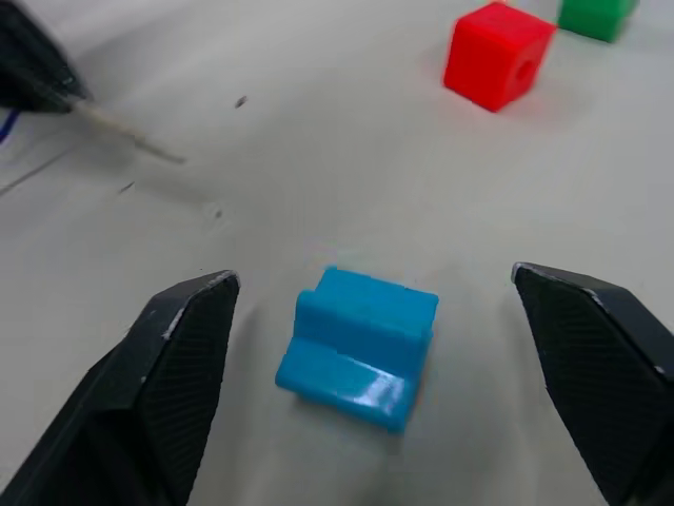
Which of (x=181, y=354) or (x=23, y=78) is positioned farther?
(x=23, y=78)

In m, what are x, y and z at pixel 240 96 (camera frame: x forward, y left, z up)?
(0.180, 0.041, 0.066)

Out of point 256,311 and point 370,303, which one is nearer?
point 370,303

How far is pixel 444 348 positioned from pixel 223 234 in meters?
0.075

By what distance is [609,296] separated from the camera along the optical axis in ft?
0.232

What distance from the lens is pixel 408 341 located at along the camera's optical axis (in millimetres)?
88

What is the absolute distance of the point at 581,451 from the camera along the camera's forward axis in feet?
0.246

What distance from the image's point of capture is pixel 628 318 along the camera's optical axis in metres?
0.066

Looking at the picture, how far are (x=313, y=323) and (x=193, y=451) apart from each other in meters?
0.036

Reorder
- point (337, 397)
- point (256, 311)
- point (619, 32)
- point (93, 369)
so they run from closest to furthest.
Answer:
point (93, 369) < point (337, 397) < point (256, 311) < point (619, 32)

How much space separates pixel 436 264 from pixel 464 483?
5.7 cm

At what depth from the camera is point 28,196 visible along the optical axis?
0.479 ft

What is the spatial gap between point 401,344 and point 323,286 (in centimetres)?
2.2

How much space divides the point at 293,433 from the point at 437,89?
155 mm

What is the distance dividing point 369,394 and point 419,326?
0.060 ft

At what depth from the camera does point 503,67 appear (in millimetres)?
158

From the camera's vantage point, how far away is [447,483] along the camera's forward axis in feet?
0.292

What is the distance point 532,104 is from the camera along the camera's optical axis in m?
0.177

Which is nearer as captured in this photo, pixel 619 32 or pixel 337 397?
pixel 337 397

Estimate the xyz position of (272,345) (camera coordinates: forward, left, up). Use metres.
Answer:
(0.109, 0.017, -0.026)

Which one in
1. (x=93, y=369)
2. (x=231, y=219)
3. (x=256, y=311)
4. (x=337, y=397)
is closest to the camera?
(x=93, y=369)

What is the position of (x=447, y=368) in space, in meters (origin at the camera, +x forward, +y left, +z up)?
(0.104, -0.029, -0.030)

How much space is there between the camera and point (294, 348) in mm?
96
